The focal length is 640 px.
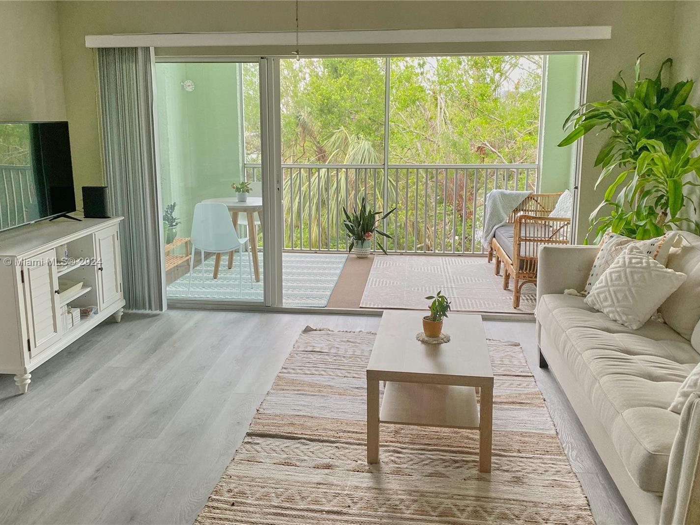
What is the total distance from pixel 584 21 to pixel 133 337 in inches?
141

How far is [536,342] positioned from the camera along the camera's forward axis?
13.1ft

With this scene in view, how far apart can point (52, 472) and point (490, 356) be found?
2426 mm

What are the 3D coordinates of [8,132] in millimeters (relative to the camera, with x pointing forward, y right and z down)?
(3620, -1941, -737)

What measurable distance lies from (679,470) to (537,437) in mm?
1041

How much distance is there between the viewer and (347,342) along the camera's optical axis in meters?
4.06

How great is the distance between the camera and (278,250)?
4.73 metres

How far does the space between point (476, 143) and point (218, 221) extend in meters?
3.50

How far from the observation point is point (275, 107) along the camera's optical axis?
14.8ft

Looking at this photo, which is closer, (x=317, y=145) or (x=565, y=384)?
(x=565, y=384)

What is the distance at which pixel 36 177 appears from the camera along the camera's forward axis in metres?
3.91

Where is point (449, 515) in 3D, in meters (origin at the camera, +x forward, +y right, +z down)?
(2.27, 0.35, 0.89)

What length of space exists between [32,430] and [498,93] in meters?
5.66

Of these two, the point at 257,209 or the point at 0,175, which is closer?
the point at 0,175

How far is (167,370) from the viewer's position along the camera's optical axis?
3642mm

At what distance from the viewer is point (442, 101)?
7.11 meters

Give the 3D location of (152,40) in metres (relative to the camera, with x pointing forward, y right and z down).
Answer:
(4.37, -1.34, -1.51)

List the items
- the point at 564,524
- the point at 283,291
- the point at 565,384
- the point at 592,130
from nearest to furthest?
the point at 564,524 < the point at 565,384 < the point at 592,130 < the point at 283,291

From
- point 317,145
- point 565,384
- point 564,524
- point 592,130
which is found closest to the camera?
point 564,524

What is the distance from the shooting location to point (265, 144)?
4.54 meters

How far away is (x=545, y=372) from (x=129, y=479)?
2.28 m

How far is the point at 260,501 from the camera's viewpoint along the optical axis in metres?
2.34
